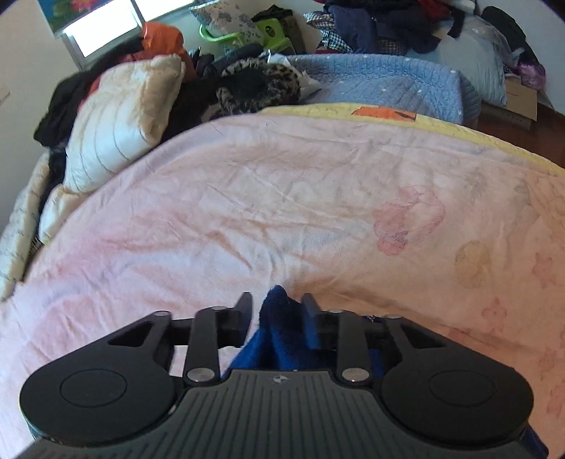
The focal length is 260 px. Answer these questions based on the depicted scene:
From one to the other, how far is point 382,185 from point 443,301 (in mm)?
108

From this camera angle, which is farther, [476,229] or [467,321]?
[476,229]

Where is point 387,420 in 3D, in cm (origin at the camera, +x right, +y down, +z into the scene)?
(2.2, 3.8, 4.0)

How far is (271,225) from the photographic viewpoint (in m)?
0.208

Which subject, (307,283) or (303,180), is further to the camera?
(303,180)

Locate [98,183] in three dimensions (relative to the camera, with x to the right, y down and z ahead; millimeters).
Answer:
(-342, -98, 401)

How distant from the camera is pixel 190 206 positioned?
0.826ft

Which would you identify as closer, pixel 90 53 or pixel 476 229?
pixel 476 229

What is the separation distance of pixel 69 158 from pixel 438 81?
2.355ft

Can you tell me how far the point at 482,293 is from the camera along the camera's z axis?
0.126m

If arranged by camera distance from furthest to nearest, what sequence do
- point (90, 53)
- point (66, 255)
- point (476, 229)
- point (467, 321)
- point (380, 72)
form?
1. point (90, 53)
2. point (380, 72)
3. point (66, 255)
4. point (476, 229)
5. point (467, 321)

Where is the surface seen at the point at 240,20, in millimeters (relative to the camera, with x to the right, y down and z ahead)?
(-279, -1524, 1367)

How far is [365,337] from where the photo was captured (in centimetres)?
7.3

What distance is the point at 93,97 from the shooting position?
407 mm

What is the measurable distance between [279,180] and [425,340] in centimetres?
19.6

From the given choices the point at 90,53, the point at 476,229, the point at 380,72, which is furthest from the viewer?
the point at 90,53

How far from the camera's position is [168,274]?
208 mm

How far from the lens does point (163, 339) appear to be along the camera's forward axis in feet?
0.234

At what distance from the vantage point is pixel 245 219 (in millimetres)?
221

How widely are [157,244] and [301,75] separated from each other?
0.384m

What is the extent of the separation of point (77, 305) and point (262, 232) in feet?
0.756

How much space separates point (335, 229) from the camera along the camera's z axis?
188 mm

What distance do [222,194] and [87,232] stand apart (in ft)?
0.736
